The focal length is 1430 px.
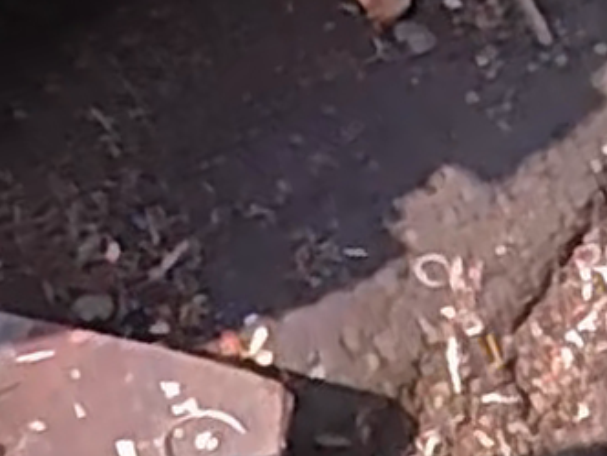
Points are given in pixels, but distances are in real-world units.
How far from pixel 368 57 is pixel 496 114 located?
130 mm

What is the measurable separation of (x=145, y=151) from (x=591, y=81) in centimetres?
41.1

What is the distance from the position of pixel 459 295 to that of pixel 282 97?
0.249m

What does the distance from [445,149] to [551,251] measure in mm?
130

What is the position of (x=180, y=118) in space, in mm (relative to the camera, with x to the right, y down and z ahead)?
(-107, -95, 1261)

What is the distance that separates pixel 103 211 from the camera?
119.3 centimetres

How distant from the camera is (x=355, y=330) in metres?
1.142

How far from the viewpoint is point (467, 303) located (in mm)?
1181

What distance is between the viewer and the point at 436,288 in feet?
3.863

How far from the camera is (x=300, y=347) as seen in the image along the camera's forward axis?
112.9cm

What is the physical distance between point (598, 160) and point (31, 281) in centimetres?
49.9

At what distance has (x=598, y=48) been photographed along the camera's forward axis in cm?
133.5

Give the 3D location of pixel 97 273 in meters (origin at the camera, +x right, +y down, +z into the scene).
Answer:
(-0.165, 0.037, 1.159)

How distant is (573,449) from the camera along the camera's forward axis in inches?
46.56

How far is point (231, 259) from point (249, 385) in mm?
203

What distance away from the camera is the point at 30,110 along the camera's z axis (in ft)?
4.035

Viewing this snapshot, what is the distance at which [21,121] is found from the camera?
1225 millimetres

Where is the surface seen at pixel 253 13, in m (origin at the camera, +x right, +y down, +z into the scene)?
(-0.045, -0.194, 1.320)
